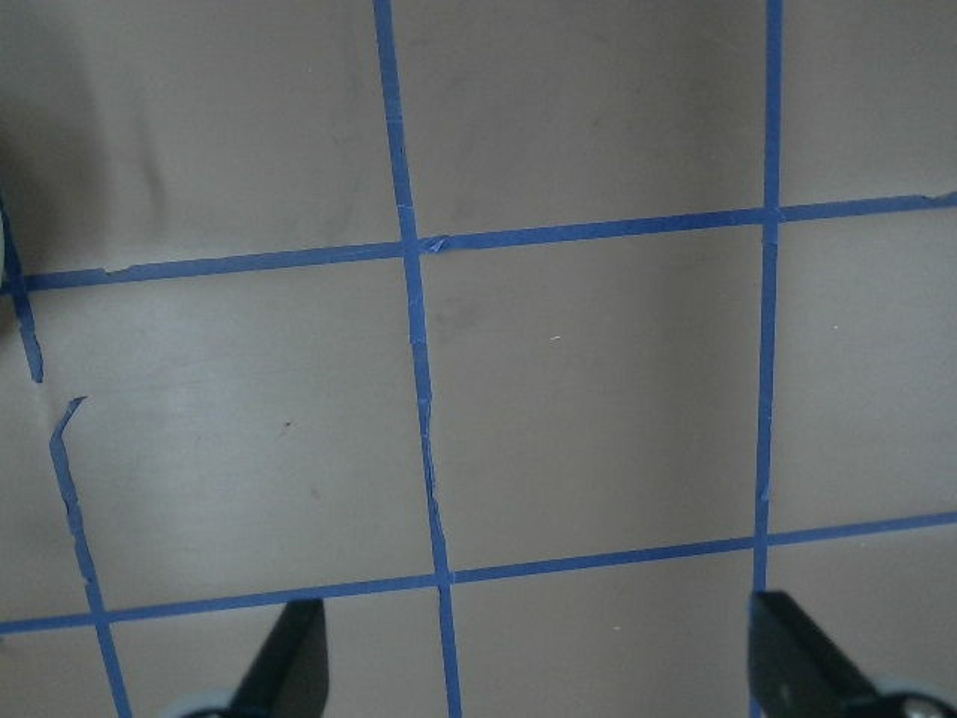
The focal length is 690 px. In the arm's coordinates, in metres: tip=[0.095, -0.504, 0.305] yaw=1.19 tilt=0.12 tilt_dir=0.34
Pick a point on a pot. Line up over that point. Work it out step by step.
Pot: pixel (3, 258)
Spot straight below the gripper: (465, 358)
Gap right in the picture ≈ -0.281 m
Gap up in the picture ≈ 0.076 m
Picture right, in the arm's axes = (cos(yaw), sin(yaw)) = (cos(1.19), sin(1.19)) = (0.372, 0.928)
Picture up, in the arm's axes = (-sin(yaw), cos(yaw)) = (-0.928, 0.372)
Move = gap right · picture right + gap up · picture up = -0.281 · (0.372, 0.928) + 0.076 · (-0.928, 0.372) = (-0.175, -0.232) m
Target = tip + move = (0.095, -0.504) + (-0.175, -0.232) = (-0.080, -0.736) m
Length of the move = √((-0.175)² + (-0.232)²) = 0.291 m
Lined up to begin with (within 0.02 m)? 0.291 ≥ 0.02, so no
